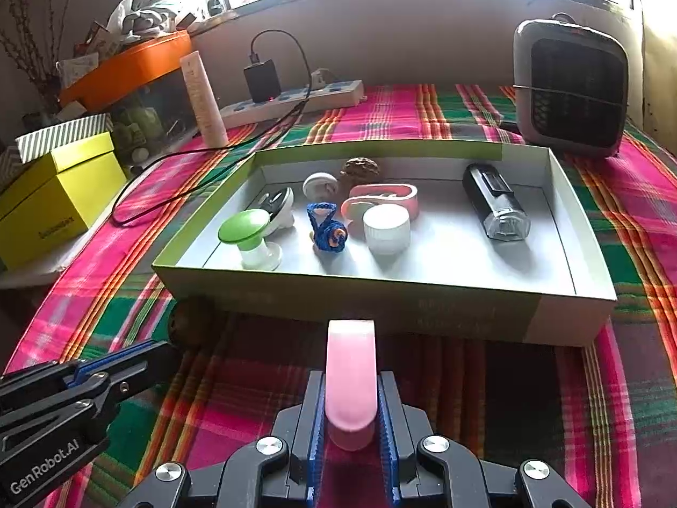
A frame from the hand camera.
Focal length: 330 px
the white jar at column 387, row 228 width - 3 centimeters
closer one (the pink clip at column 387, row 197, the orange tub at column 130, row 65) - the pink clip
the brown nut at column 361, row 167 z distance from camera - 22 centimeters
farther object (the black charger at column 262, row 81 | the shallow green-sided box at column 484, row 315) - the black charger
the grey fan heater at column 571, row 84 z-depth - 20 centimeters
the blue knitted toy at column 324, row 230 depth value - 19 centimeters
